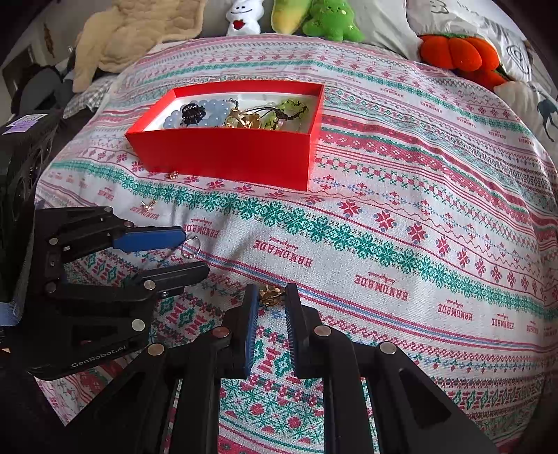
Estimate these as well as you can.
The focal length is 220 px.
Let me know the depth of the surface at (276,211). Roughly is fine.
Approximately 6 inches.
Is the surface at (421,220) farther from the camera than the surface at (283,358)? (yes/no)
Yes.
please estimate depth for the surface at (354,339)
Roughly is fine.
Approximately 4 inches.
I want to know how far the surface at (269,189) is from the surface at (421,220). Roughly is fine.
Approximately 5 inches.
